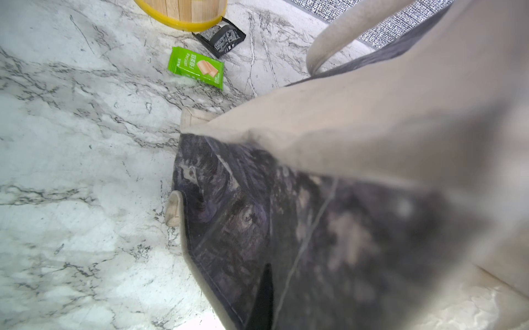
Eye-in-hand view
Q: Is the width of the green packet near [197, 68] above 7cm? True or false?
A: False.
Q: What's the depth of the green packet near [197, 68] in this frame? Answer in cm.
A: About 29.0cm from the camera.
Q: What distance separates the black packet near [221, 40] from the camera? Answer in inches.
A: The black packet near [221, 40] sits about 12.3in away.
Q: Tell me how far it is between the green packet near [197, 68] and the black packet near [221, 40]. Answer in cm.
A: roughly 6.9cm
